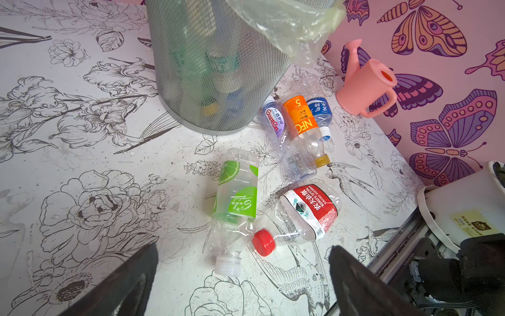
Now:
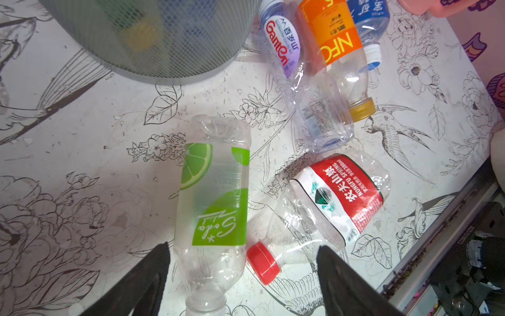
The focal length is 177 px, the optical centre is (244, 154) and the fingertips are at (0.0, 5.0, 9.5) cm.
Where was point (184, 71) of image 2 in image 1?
[222, 128]
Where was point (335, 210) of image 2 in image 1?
[308, 215]
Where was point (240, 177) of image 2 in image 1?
[254, 182]
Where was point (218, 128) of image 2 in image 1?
[240, 157]
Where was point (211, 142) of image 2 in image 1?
[238, 160]
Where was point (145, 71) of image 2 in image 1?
[203, 125]
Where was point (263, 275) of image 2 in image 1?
[266, 247]
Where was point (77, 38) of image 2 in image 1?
[172, 107]
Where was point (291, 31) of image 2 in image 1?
[279, 115]
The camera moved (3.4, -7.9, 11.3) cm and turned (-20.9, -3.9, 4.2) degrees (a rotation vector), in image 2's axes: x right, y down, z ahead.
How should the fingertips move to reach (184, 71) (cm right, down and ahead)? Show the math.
Match in image 1: (222, 128)
Lens distortion: small
Without the rotation = (222, 128) rotated by (20.9, 3.9, -4.2) degrees = (228, 57)
Shift in x = 228 − 184 = 44 px
Pixels from centre = 228 − 244 = -16 px
Depth = (focal length × move right − pixels from centre × move ahead) / shift = (177 × 3.4 − (-16) × 11.3) / 44 = (601.8 − (-180.8)) / 44 = 782.6 / 44 = 17.8 cm
Right of the camera ≈ -6.0 cm
Down from the camera ≈ -7.8 cm
Offset = (right, down, depth) − fingertips = (-6.0, -7.8, 17.8) − (0.0, 5.0, 9.5) = (-6.0, -12.8, 8.3) cm
If I closed now, would that point be between the fingertips? no
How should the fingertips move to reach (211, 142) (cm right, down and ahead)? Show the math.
Match in image 1: (238, 160)
Lens distortion: small
Without the rotation = (238, 160) rotated by (20.9, 3.9, -4.2) degrees = (248, 93)
Shift in y = 93 − 142 = -49 px
Pixels from centre = 93 − 154 = -61 px
Depth = (focal length × move down − pixels from centre × move ahead) / shift = (177 × (-7.9) − (-61) × 11.3) / (-49) = (-1398.3 − (-689.3)) / (-49) = -709 / (-49) = 14.5 cm
Right of the camera = (x − centre x) × depth / focal length = (211 − 244) × 14.5 / 177 = -2.7 cm
Down from the camera = (y − centre y) × depth / focal length = (142 − 154) × 14.5 / 177 = -1.0 cm
Offset = (right, down, depth) − fingertips = (-2.7, -1.0, 14.5) − (0.0, 5.0, 9.5) = (-2.7, -6.0, 5.0) cm
If I closed now, would that point be between the fingertips? no
